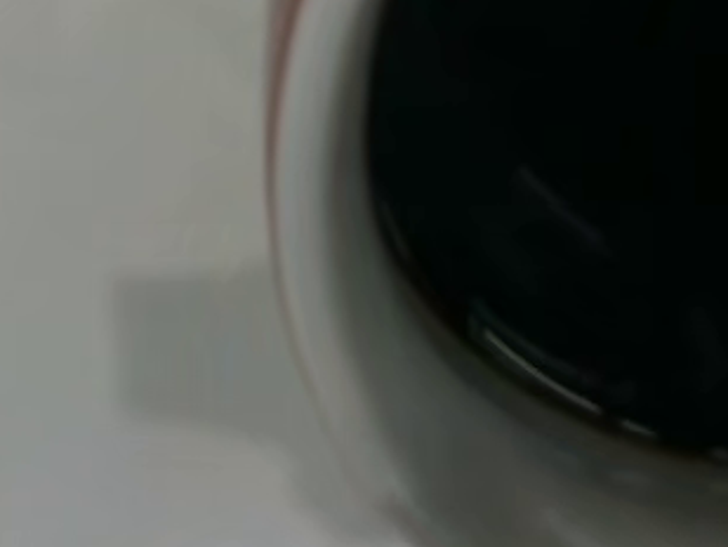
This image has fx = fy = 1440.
(1) Measure the spot at (67,168) to the spot at (88,420), straight line. Report lengths in centimeters.
Solution: 4.3cm
(2) Measure the spot at (93,425) to the spot at (62,111), straight line. Report lengths in centimeters.
Solution: 5.2cm
(3) Measure the spot at (78,387) to the spot at (55,409), straight line. Report lengths in centimeters.
Solution: 0.6cm
(4) what depth is the spot at (93,425) at
Report lengths in centimeters.
Solution: 22.9cm
(5) What is the distance between the camera and the spot at (67,168), in centimeters?
Solution: 21.3cm
(6) How far off is the spot at (78,387) from whoever took this picture, in centimeters?
Solution: 22.7cm
(7) What is the depth value of the spot at (55,409), in centimeters?
Solution: 22.9cm
